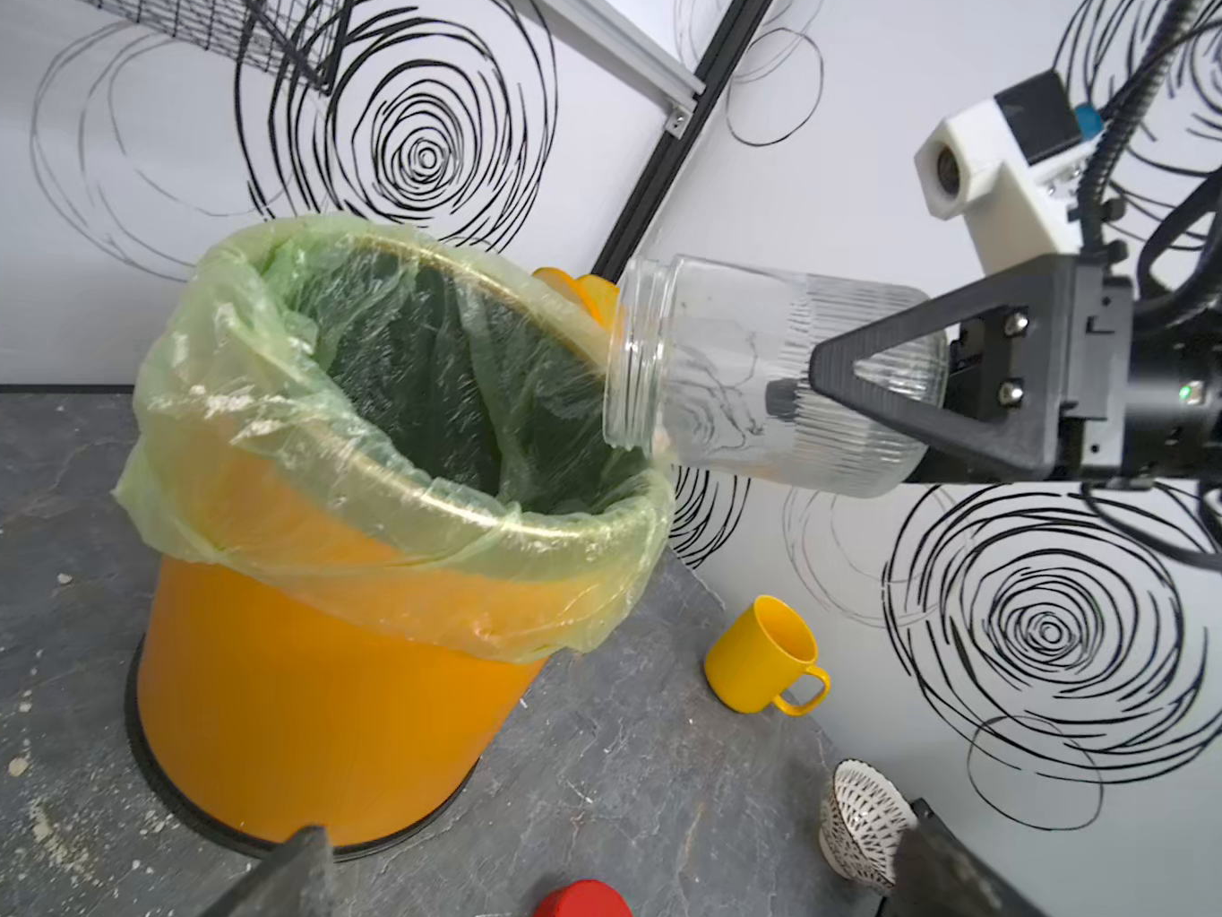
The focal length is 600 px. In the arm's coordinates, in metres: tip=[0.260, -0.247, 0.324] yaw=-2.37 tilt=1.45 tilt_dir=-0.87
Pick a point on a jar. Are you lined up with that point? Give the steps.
Jar: at (737, 368)
Going straight down, the gripper lands: below the image
Error right in the image ≈ 0.037 m
Error up in the image ≈ 0.162 m
Image right, in the arm's axes = (cos(yaw), sin(yaw)) = (cos(-2.37), sin(-2.37)) = (-0.717, -0.697)
Image up, in the arm's axes = (-sin(yaw), cos(yaw)) = (0.697, -0.717)
Move = error right * image right + error up * image up = 0.037 * (-0.717, -0.697) + 0.162 * (0.697, -0.717) = (0.086, -0.142) m
New position = tip + move = (0.260, -0.247) + (0.086, -0.142) = (0.346, -0.389) m
Length of the move = sqrt(0.086^2 + (-0.142)^2) = 0.166 m
Lined up (within 0.02 m)? 0.166 >= 0.02, so no
